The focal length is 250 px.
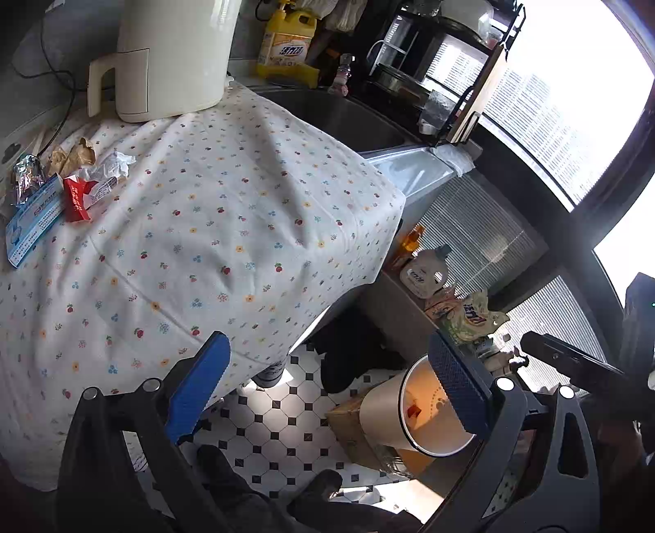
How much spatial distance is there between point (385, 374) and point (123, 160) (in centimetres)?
128.1

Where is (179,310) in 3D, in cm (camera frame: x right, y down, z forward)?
(-11.1, 3.6, 16.3)

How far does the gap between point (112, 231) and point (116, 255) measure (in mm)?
30

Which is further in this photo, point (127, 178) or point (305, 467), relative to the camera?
point (305, 467)

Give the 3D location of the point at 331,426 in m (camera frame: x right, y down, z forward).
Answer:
(0.019, 0.711, 0.927)

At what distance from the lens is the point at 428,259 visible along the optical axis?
0.895m

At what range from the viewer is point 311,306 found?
0.305m

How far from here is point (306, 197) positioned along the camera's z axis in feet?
0.873

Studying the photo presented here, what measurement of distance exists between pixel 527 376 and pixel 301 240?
1250 millimetres

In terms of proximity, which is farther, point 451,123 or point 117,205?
point 451,123

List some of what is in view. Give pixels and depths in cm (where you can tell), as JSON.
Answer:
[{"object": "red packet", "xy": [76, 197]}, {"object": "blue-white wrapper", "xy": [35, 219]}, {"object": "flowered tablecloth", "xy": [229, 230], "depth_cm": 22.1}, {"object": "cardboard box", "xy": [352, 431], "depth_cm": 74.0}, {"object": "white kettle", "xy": [172, 58]}]

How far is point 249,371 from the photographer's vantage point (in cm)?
28.8

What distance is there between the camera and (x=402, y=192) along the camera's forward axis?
1.160 feet

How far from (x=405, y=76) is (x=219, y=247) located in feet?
2.237

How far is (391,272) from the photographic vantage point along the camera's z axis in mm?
1013

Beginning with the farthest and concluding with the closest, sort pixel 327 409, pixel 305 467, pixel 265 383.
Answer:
pixel 327 409 > pixel 305 467 > pixel 265 383

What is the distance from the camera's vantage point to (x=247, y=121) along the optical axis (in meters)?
0.339

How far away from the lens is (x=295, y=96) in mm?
553
